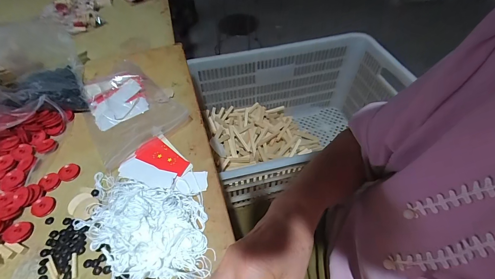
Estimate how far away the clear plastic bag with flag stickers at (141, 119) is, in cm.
45.2
